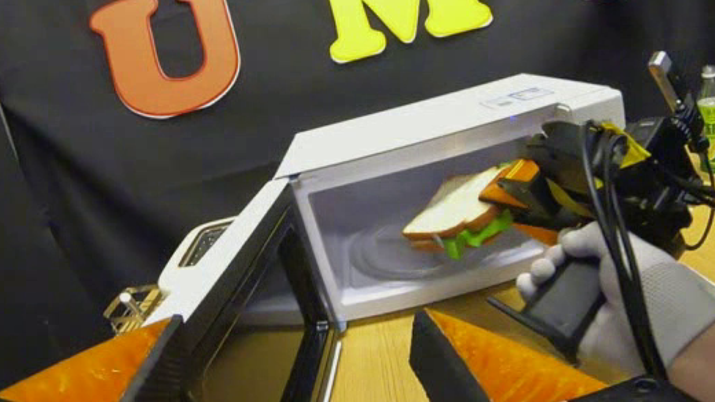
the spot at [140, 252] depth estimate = 35.3 inches
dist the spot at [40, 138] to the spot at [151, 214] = 12.4 inches
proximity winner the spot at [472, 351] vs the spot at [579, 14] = the spot at [472, 351]
